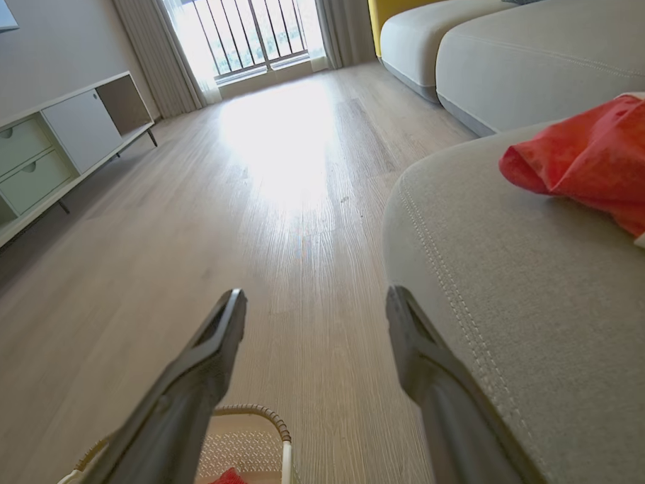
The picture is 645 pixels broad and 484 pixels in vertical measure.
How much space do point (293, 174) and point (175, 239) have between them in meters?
0.52

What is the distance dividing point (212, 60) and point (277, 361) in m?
3.30

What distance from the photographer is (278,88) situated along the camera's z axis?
3038 millimetres

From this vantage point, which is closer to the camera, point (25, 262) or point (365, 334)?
point (365, 334)

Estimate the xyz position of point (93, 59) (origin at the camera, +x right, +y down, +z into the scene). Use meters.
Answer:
(-1.609, -1.283, 2.370)

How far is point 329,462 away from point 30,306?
111.5 cm

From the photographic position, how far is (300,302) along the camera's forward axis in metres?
0.80

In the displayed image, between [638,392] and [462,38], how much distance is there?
4.239 ft

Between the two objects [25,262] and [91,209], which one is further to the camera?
[91,209]

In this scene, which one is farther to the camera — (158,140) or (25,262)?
(158,140)

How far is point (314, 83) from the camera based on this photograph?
279.6 cm

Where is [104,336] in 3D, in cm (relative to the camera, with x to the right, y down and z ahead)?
(-55.6, 24.1, 87.2)

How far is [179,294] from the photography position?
0.93 metres

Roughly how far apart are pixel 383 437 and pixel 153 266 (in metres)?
0.87

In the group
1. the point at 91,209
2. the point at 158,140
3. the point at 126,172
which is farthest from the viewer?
the point at 158,140

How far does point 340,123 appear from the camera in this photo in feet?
5.91

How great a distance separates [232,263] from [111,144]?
4.498 feet

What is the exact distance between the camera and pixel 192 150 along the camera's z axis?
208.4 centimetres

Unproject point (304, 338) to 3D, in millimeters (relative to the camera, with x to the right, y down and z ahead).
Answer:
(-37, 196, 713)

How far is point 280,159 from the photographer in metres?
1.59

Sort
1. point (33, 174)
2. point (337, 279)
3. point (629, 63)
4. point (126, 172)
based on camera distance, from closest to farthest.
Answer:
point (629, 63), point (337, 279), point (33, 174), point (126, 172)

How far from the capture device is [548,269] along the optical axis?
0.801 ft

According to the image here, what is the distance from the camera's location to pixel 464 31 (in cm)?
119.6
